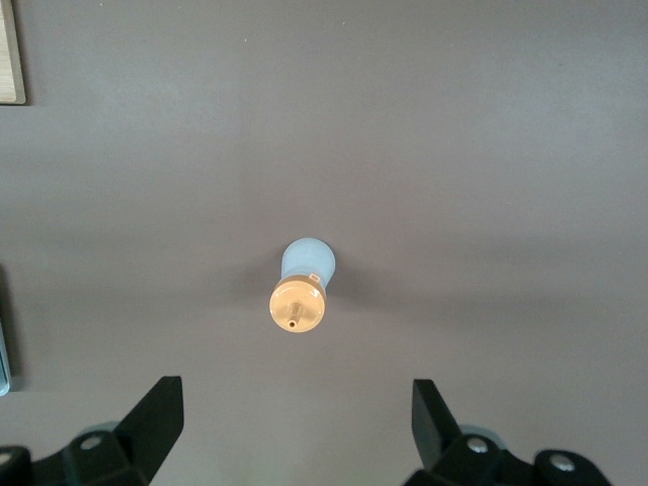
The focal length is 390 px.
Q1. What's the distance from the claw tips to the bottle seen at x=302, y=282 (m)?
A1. 0.201 meters.

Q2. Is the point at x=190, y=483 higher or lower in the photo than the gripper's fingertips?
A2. Lower.

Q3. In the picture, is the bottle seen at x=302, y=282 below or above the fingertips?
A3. Above.

